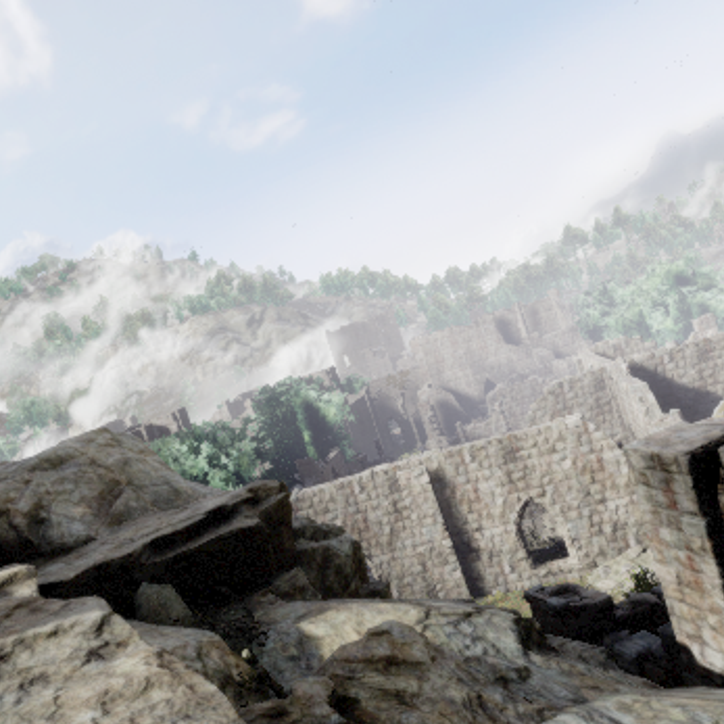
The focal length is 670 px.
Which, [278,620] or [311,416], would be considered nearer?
[278,620]

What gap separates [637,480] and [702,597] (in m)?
1.99

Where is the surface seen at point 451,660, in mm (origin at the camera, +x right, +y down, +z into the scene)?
(821, 2863, 6402)

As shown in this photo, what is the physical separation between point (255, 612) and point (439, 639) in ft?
11.6

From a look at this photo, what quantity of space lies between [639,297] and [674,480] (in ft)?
230

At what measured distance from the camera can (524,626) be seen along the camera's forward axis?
9.07 meters

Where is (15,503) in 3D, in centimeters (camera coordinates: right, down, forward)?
(-621, 256, 1123)

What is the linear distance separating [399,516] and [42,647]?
2537 centimetres

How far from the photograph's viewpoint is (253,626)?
9.39 meters

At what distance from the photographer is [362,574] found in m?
16.4

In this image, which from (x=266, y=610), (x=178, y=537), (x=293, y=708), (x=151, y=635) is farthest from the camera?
(x=178, y=537)

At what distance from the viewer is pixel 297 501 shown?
98.9 feet

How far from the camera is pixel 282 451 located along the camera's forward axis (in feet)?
163

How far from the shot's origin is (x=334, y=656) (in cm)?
635

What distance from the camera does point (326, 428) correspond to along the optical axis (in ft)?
180

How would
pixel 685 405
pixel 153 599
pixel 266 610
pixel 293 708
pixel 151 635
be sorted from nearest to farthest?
pixel 293 708, pixel 151 635, pixel 153 599, pixel 266 610, pixel 685 405

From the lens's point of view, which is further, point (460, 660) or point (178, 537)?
point (178, 537)

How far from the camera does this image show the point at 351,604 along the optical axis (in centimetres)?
986

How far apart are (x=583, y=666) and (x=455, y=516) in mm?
21067

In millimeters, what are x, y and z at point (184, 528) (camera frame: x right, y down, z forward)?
(-3219, 3027, 11595)

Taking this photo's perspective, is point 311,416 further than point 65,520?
Yes

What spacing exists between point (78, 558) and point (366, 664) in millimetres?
6325

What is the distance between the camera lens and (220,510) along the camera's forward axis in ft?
40.3
